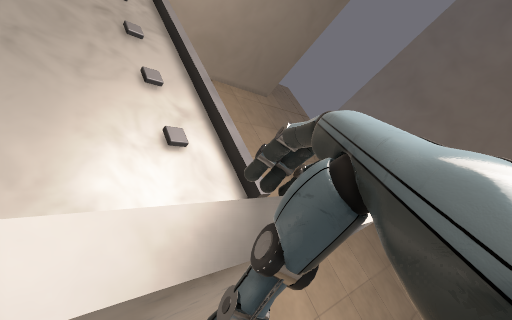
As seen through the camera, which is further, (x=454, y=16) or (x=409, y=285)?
(x=454, y=16)

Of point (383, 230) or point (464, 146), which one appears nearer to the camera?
point (383, 230)

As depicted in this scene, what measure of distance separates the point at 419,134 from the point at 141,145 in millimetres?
4180

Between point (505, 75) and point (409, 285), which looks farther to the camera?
point (505, 75)

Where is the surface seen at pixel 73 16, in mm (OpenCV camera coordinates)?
(-224, -176, 340)

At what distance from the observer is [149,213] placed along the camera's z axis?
13.7 centimetres

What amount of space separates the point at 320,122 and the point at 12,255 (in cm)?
13.8

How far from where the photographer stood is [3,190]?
0.180 m

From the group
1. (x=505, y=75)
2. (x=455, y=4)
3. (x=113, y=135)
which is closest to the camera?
(x=113, y=135)

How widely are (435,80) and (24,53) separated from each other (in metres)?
4.355

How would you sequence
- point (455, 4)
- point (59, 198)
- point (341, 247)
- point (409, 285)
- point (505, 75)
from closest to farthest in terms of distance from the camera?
point (409, 285) → point (59, 198) → point (341, 247) → point (505, 75) → point (455, 4)

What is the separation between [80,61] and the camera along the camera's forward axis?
0.979 ft

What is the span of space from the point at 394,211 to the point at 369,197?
0.017 metres

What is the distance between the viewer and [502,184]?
0.057 meters

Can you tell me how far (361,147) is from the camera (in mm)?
100

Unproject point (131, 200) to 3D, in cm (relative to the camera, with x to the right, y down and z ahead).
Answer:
(-10.4, 3.4, 23.2)

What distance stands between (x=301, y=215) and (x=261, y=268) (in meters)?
0.029

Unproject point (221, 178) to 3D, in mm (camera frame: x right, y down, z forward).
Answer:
(-40, 22, 322)

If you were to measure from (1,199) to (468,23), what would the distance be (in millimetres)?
4620

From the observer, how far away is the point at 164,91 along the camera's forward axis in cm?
36.1

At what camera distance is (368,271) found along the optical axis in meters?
2.270

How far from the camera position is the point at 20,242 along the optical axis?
0.098 metres

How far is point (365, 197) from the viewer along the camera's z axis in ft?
0.299
